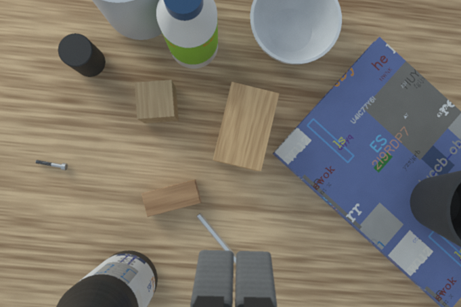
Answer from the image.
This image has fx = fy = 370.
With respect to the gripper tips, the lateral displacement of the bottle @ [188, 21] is 40 mm to the left.
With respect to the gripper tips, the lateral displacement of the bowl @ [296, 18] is 60 mm to the right.
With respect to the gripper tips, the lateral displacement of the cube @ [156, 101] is 78 mm to the left.
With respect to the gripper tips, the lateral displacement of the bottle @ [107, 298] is 94 mm to the left.
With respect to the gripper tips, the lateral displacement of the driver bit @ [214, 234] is 24 mm to the left.
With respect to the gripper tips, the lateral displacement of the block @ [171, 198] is 66 mm to the left.
